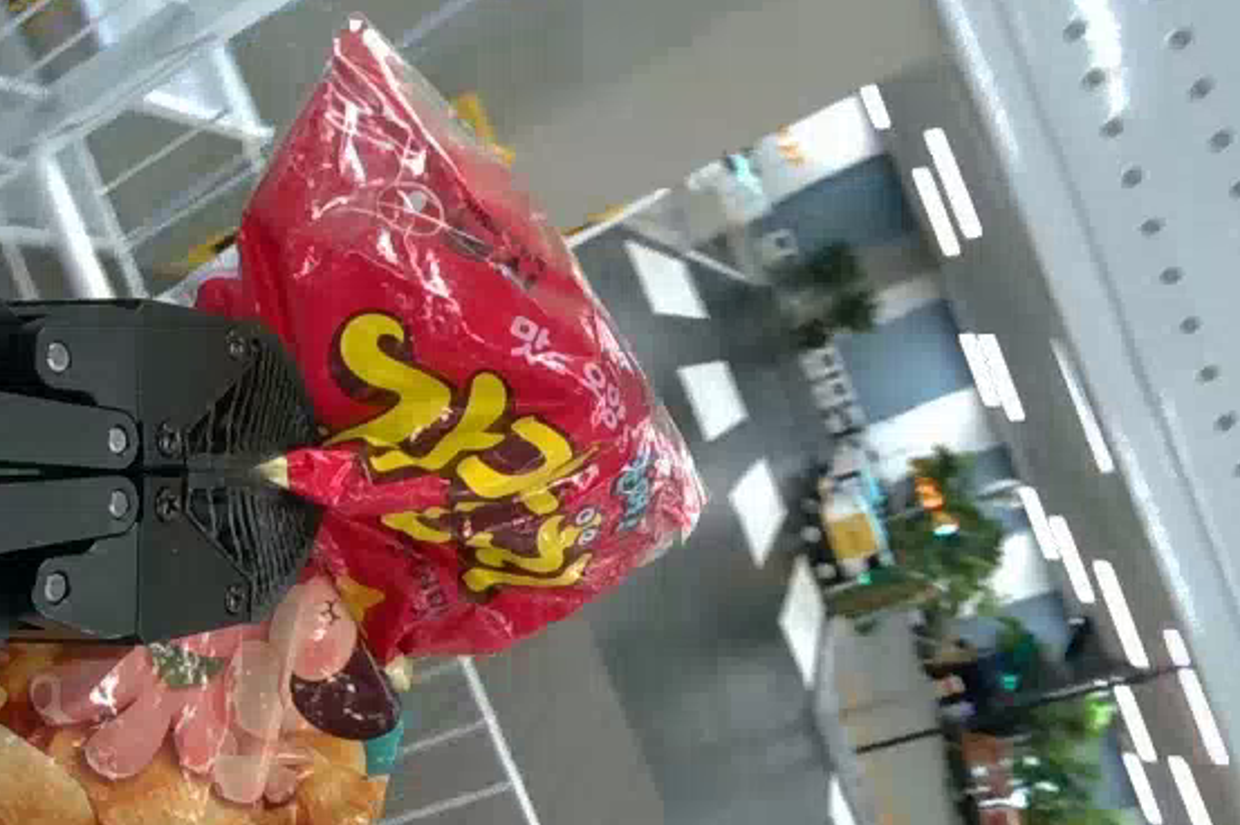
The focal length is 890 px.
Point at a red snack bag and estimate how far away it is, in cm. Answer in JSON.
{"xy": [501, 467], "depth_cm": 20.9}
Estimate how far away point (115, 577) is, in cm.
12.7
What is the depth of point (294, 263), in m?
0.195
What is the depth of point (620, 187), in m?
1.911
